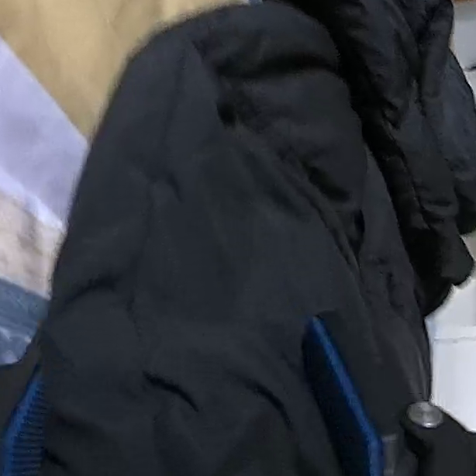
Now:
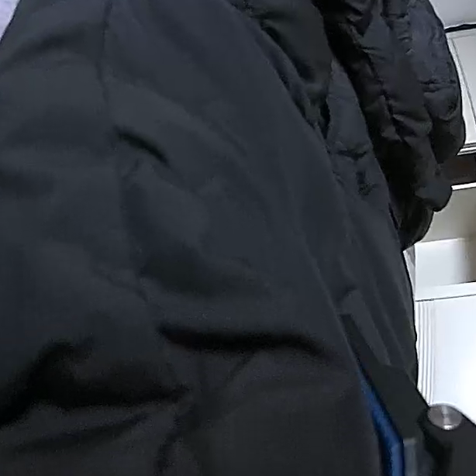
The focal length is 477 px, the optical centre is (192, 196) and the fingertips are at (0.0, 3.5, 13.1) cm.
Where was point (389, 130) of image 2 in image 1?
[418, 219]
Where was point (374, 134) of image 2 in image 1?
[403, 226]
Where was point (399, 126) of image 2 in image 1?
[427, 215]
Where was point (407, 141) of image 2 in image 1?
[434, 228]
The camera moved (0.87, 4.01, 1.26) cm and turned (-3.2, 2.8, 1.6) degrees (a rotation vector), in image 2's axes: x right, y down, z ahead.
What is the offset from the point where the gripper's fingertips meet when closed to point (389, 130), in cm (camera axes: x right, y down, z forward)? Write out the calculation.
Match in image 1: (418, 219)
Lens distortion: too large to triangulate
Estimated depth ≈ 31.7 cm
Right of the camera ≈ 14.0 cm
Down from the camera ≈ -4.7 cm
From the fingertips = (right, down, depth) - fingertips = (14.0, -4.7, 31.7) - (0.0, 3.5, 13.1) = (14.0, -8.2, 18.6) cm
Between the fingers? no
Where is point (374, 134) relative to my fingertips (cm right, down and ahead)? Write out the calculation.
Match in image 1: (403, 226)
Lens distortion: large, but it mostly cancels out here
With the camera's turn undone = (403, 226) rotated by (3.2, -2.8, -1.6) degrees = (376, 194)
Parallax in y = 194 - 134 = 60 px
Pixels from centre = 194 - 196 = -2 px
Depth = (focal length * move down - pixels from centre * move ahead) / parallax = (477 * 4.01 - (-2) * 1.26) / 60 = (1912.77 - (-2.52)) / 60 = 1915.29 / 60 = 31.9 cm
Right of the camera ≈ 12.8 cm
Down from the camera ≈ -4.4 cm
From the fingertips = (right, down, depth) - fingertips = (12.8, -4.4, 31.9) - (0.0, 3.5, 13.1) = (12.8, -7.9, 18.8) cm
Between the fingers? no
